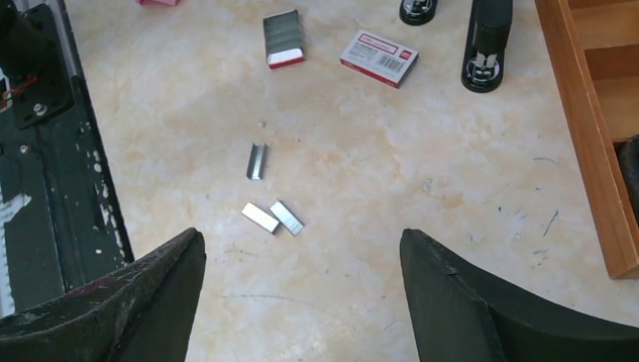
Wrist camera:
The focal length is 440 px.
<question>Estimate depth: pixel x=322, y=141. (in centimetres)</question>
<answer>I'd say 41.6 centimetres.</answer>
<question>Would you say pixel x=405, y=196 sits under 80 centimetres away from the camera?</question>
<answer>yes</answer>
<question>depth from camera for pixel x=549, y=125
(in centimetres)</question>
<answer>Roughly 37.5 centimetres from the viewpoint.</answer>
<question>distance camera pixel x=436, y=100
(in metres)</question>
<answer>Its depth is about 0.408 metres.</answer>
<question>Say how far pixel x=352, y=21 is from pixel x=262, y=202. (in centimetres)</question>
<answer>Somewhere around 22.0 centimetres.</answer>
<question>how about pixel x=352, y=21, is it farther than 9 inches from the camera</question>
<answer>yes</answer>
